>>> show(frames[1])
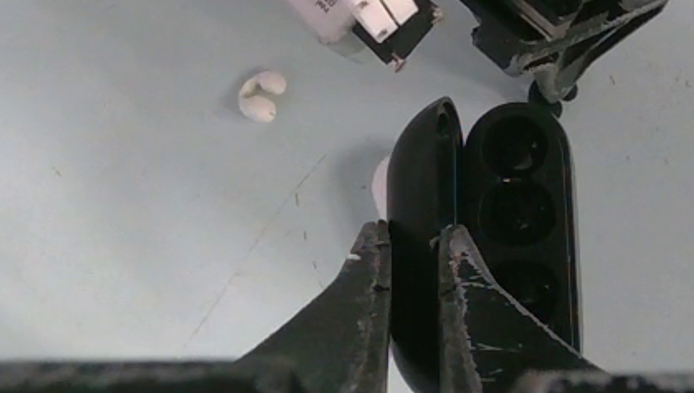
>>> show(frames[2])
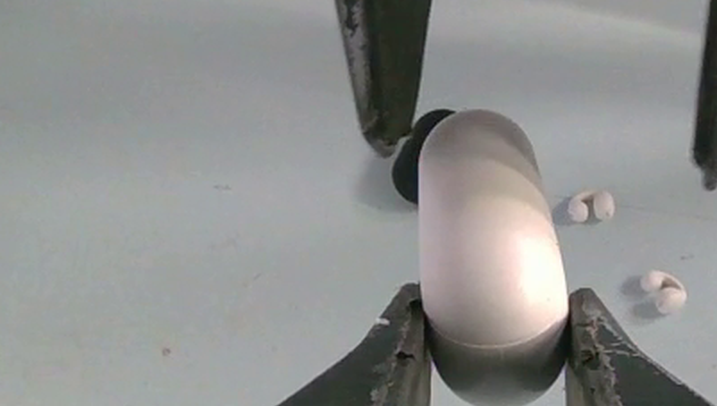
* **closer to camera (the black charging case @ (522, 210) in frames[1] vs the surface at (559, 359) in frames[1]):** The surface at (559, 359) in frames[1].
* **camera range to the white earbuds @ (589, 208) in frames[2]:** 453 mm.
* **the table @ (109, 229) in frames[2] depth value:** 479 mm.
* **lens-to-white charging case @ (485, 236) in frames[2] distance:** 124 mm.
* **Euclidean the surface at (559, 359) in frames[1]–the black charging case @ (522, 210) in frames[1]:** 74 mm.
